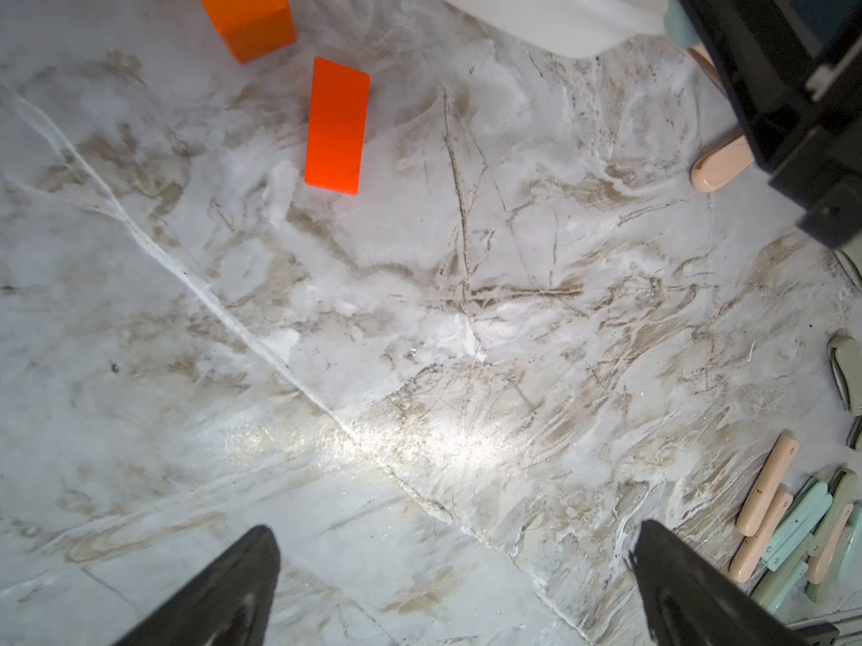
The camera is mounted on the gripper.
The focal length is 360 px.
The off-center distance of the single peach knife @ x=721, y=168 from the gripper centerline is 17.3cm to the right.
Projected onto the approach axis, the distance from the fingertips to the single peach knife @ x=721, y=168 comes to 19.4cm.
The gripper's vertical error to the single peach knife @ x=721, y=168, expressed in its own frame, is 7.2cm up.
